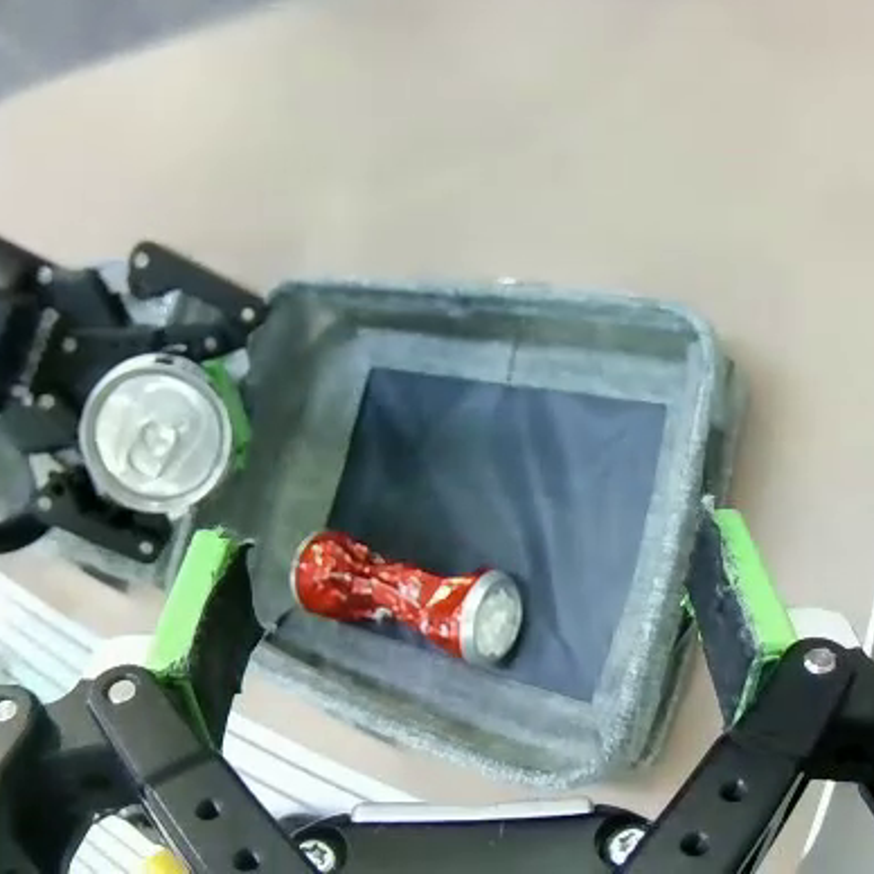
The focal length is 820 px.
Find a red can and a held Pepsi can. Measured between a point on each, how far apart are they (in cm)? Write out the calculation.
Red can: pixel (397, 595), depth: about 42.0 cm
Held Pepsi can: pixel (156, 431), depth: about 28.9 cm
Difference across the image: about 12.9 cm
Depth difference = 42.0 - 28.9 = 13.1 cm
Straight-line distance = sqrt(difference across the image^2 + depth difference^2) = sqrt(12.9^2 + 13.1^2) = 18.4 cm
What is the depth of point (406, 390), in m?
0.51
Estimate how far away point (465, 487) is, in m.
0.47
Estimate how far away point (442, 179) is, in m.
0.57
